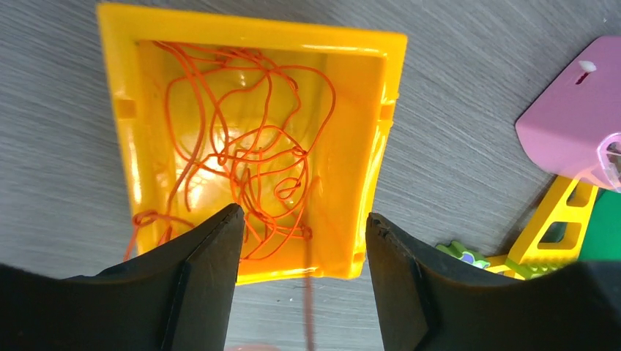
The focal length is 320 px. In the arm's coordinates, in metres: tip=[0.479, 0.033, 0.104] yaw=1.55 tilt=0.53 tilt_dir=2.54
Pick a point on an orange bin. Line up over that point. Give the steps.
Orange bin: at (370, 161)
Going straight down, the gripper lands at: (267, 153)
Gap right in the image ≈ 0.039 m
Gap up in the image ≈ 0.019 m (as if seen from straight overhead; perspective puts the point's pixel below the landing spot)
Image right, in the arm's axes = (cos(yaw), sin(yaw)) = (cos(1.55), sin(1.55)) = (0.021, 1.000)
Image up, in the arm's axes = (-sin(yaw), cos(yaw)) = (-1.000, 0.021)
Move = gap right · image right + gap up · image up = 0.039 · (0.021, 1.000) + 0.019 · (-1.000, 0.021) = (-0.018, 0.039) m
New position = tip + move = (0.479, 0.033) + (-0.018, 0.039) = (0.461, 0.072) m
Distance to move = √((-0.018)² + 0.039²) = 0.043 m
Lined up to begin with (within 0.02 m)? 0.043 ≥ 0.02, so no
